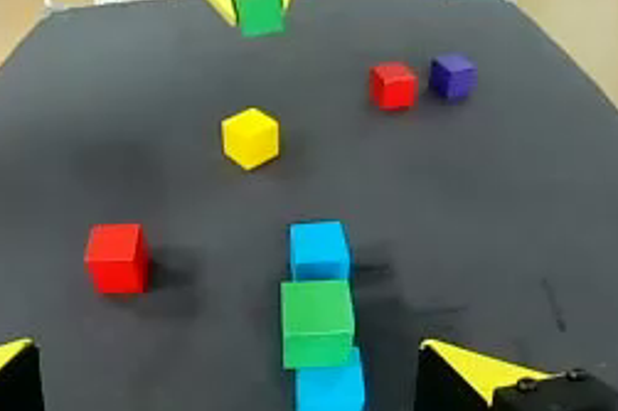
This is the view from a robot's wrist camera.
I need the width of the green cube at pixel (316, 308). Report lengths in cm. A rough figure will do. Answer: 3 centimeters.
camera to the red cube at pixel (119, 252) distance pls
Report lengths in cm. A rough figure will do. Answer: 29 centimeters.
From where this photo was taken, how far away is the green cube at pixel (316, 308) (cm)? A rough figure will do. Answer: 22 centimeters.
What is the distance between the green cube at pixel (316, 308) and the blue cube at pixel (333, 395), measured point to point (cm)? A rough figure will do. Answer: 4 centimeters.
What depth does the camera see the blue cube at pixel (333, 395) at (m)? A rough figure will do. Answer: 0.22 meters.
